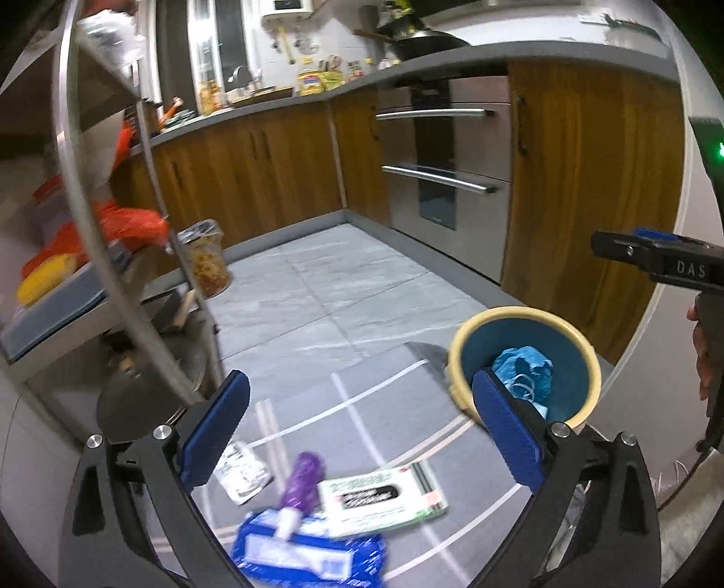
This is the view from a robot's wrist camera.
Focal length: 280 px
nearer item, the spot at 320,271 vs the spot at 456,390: The spot at 456,390.
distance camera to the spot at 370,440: 0.335 m.
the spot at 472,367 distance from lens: 0.479 m.
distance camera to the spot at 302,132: 1.254 m.
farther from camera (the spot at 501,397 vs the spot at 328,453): The spot at 328,453.
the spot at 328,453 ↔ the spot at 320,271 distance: 0.954 m.
